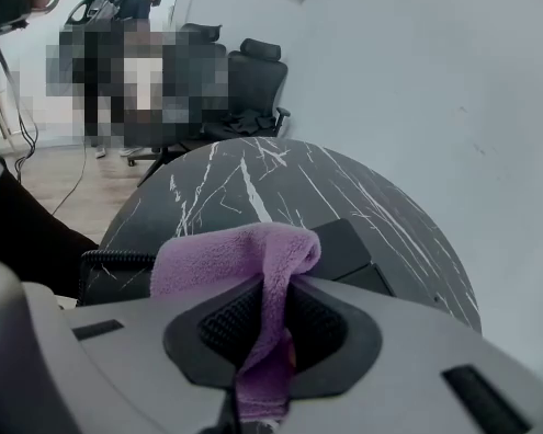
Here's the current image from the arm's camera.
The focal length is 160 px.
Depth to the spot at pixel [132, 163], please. 1081 mm
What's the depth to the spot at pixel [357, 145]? 676 mm
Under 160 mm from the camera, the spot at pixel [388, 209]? no
